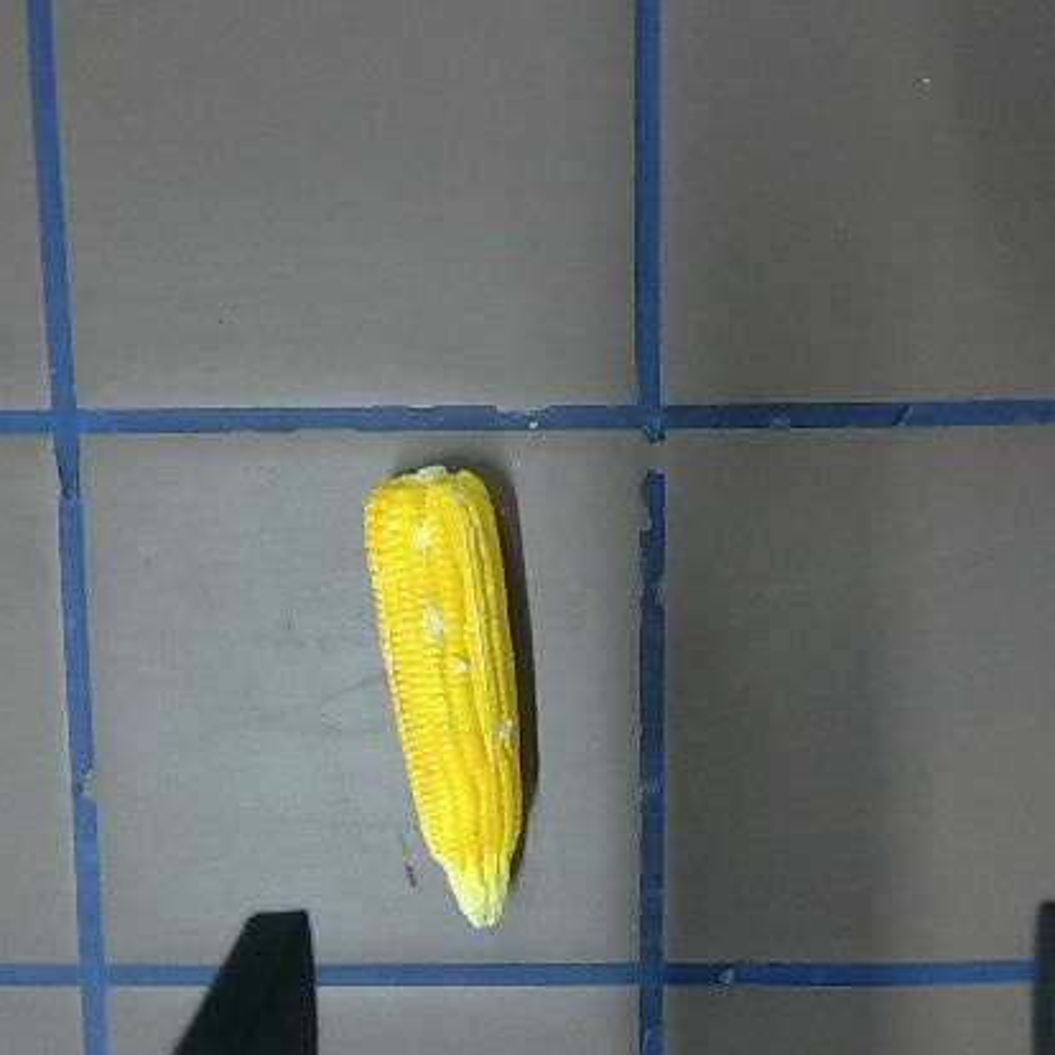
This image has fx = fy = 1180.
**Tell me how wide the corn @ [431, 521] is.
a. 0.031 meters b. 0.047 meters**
b. 0.047 meters

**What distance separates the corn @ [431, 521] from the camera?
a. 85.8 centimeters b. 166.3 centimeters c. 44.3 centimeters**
c. 44.3 centimeters

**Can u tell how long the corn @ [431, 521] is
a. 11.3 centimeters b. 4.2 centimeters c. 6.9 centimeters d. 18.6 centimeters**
d. 18.6 centimeters

